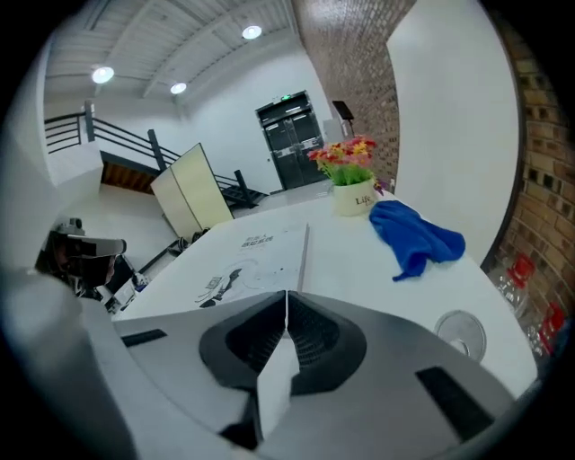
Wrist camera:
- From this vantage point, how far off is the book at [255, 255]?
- about 29.6 cm
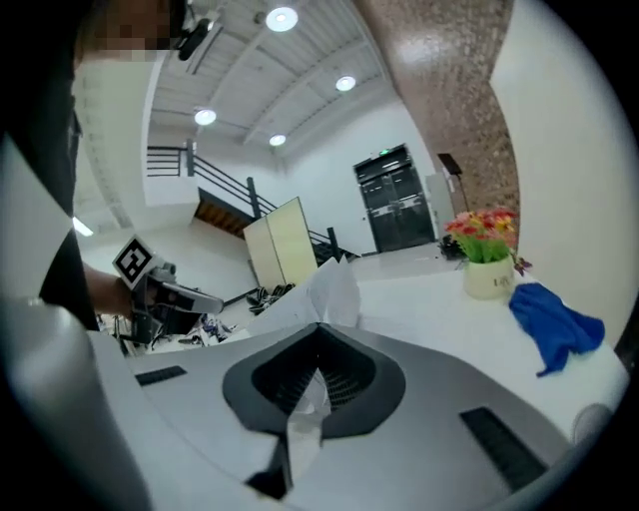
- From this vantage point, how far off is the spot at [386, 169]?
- about 439.4 cm
